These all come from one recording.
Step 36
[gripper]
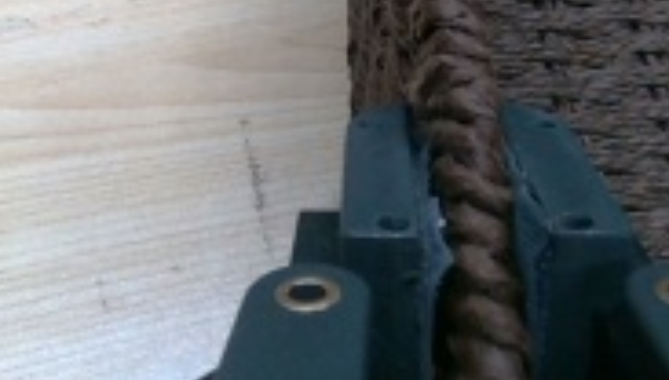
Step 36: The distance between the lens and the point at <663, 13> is 22.2cm.
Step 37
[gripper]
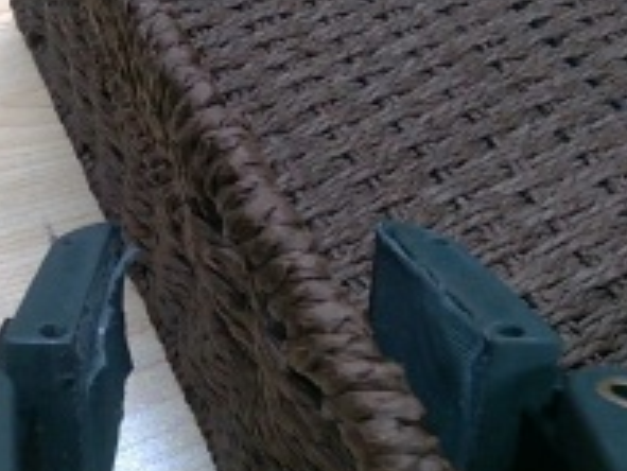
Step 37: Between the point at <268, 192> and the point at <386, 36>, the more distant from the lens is the point at <386, 36>.
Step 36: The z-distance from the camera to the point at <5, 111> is 22.7cm.
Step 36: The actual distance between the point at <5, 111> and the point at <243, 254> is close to 8.2cm.
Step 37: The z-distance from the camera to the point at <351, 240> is 21.9cm.
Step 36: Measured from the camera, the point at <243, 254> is 20.7cm away.
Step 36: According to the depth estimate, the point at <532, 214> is 8.0cm from the camera.
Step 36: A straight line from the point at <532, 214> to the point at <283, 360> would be 3.0cm long.
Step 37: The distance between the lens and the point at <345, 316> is 7.9cm.
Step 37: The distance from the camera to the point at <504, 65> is 27.2cm.
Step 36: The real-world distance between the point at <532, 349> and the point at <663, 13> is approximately 17.6cm.
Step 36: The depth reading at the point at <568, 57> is 21.3cm.
